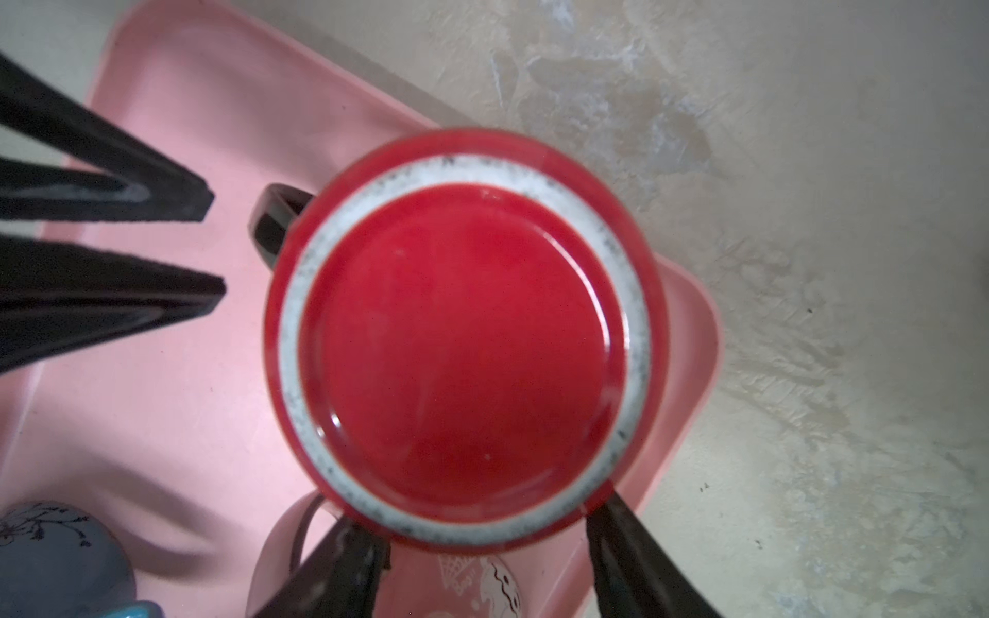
Q1. Which vertical line of a 3x3 composition grid lies farther from the pink tray at (139, 428): left or right?
A1. right

Q2. Suppose a camera move to centre the pink tray at (139, 428) is too large. Which side of centre will the pink tray at (139, 428) end up on, left or right?
A2. right

